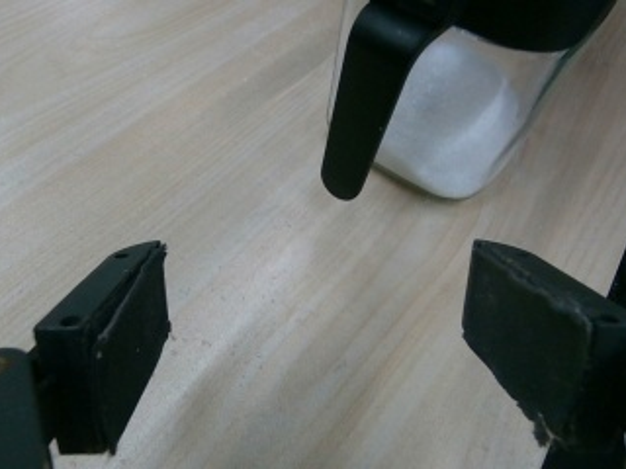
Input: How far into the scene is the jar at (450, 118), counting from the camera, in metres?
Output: Roughly 0.145 m.
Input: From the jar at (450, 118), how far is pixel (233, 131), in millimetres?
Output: Roughly 90 mm.
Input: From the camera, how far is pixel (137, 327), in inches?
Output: Roughly 3.1 in.
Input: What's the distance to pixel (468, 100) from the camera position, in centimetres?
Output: Roughly 13.8 cm.
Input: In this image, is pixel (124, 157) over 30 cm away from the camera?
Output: No.
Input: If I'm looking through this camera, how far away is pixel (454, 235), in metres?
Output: Roughly 0.165 m.
